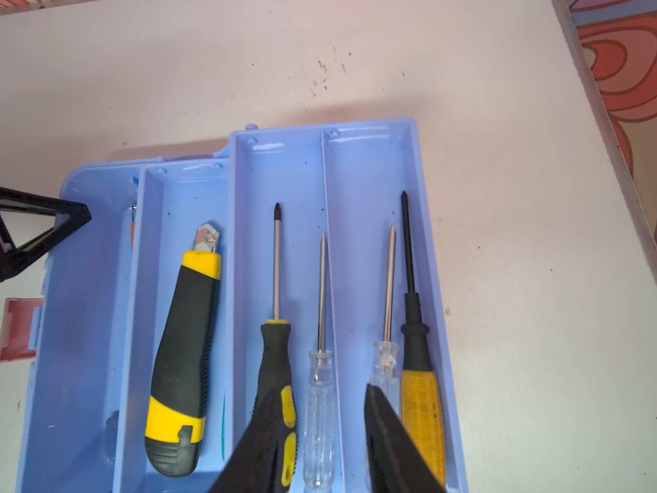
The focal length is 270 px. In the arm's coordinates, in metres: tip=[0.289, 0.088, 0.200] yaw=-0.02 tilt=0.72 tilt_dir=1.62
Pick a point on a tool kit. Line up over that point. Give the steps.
Tool kit: pixel (290, 179)
Where the gripper would land: (325, 363)
Offset right in the picture ≈ -0.024 m
Offset up in the picture ≈ 0.125 m
Picture right, in the arm's axes = (cos(yaw), sin(yaw)) = (cos(-0.02), sin(-0.02)) = (1.000, -0.020)
Picture up, in the arm's axes = (-sin(yaw), cos(yaw)) = (0.020, 1.000)
Move = offset right × picture right + offset up × picture up = -0.024 × (1.000, -0.020) + 0.125 × (0.020, 1.000) = (-0.022, 0.125) m
Target = tip + move = (0.289, 0.088) + (-0.022, 0.125) = (0.267, 0.213) m
Distance to move = √((-0.022)² + 0.125²) = 0.127 m
Lined up to begin with (within 0.02 m)? 0.127 ≥ 0.02, so no
